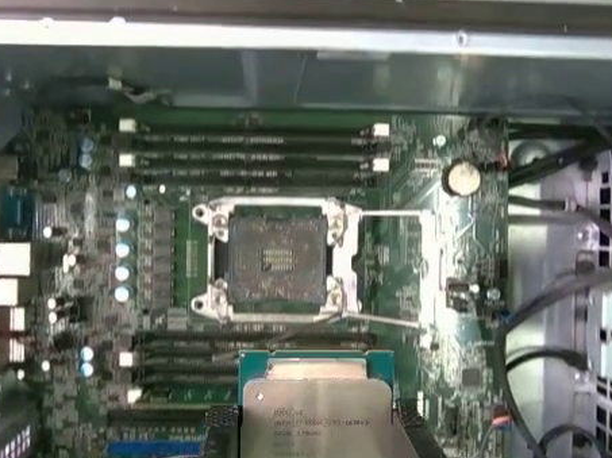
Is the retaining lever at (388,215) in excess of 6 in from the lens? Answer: yes
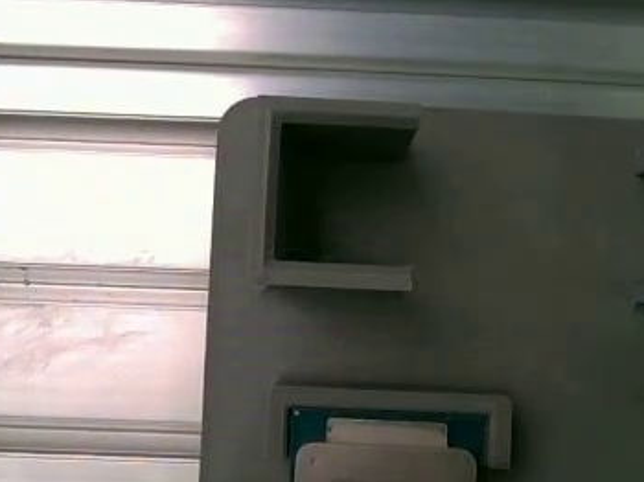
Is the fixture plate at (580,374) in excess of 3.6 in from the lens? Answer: yes
